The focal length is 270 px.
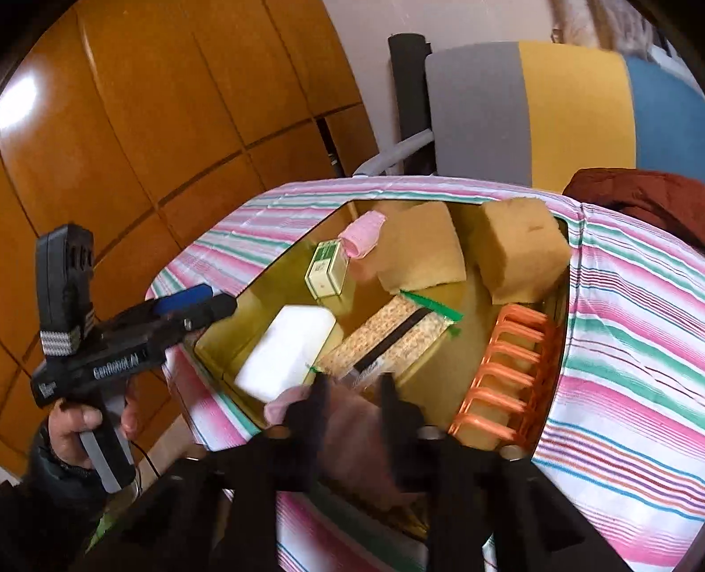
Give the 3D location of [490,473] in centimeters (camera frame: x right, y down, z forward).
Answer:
(4.0, 5.3, 5.8)

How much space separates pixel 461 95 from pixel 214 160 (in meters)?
0.873

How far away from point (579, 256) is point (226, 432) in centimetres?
39.5

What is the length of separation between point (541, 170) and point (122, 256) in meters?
1.319

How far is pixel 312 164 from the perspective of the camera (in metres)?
1.109

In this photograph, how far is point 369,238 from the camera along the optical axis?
0.313 m

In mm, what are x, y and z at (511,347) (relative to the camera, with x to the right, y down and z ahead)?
(103, 37, 152)

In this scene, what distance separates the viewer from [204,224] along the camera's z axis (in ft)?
2.668

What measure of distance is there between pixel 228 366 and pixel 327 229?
0.195 metres

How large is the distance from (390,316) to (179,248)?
824 millimetres

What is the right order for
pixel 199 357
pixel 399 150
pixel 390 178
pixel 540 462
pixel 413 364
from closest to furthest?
1. pixel 540 462
2. pixel 413 364
3. pixel 199 357
4. pixel 390 178
5. pixel 399 150

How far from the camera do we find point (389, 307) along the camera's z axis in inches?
8.42

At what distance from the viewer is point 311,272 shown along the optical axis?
0.914 ft

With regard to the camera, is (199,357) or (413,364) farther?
(199,357)

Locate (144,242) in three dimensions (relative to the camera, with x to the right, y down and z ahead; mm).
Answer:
(-636, -149, 658)

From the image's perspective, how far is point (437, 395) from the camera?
17.0cm

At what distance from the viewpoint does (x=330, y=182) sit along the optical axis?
637 mm

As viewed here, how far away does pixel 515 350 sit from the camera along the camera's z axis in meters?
0.149

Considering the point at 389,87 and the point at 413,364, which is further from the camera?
the point at 389,87

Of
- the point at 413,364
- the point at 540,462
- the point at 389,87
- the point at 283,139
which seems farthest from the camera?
the point at 389,87

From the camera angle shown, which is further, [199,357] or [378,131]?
[378,131]

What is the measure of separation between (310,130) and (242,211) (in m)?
0.580

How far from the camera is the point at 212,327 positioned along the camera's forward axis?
0.235 m
